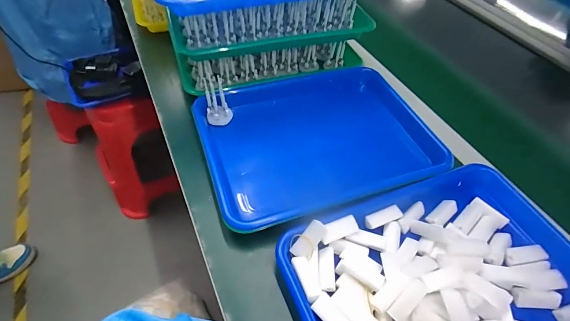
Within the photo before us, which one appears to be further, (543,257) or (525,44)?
(525,44)

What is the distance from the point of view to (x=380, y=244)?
14.31 inches

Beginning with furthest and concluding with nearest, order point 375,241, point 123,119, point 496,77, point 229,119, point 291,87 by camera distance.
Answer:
1. point 496,77
2. point 123,119
3. point 291,87
4. point 229,119
5. point 375,241

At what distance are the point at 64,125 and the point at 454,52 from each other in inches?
82.95

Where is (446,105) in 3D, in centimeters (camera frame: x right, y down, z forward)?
(106.7, -36.4, 206.7)

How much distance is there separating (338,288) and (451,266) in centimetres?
12.5

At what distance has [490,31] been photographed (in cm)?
173.1

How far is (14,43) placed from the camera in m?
1.04

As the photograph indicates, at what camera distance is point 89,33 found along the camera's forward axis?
1050 millimetres

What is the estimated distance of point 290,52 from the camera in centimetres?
56.8

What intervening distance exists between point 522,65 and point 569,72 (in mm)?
219

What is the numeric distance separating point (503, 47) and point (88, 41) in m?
1.96

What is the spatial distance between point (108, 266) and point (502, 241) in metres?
1.17

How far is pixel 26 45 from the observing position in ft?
3.38

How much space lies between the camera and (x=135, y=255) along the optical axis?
45.12 inches

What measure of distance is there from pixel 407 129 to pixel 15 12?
1.20 metres

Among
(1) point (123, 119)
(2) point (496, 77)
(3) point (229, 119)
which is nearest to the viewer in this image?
(3) point (229, 119)

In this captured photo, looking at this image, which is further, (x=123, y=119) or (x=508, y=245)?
(x=123, y=119)

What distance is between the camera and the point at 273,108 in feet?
1.74

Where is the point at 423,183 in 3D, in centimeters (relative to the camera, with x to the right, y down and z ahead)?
(18.9, 3.2, 42.8)

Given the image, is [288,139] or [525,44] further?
[525,44]

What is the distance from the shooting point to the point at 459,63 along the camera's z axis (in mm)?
1901

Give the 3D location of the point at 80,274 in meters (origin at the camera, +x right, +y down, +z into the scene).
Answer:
(-0.678, 0.379, 1.039)
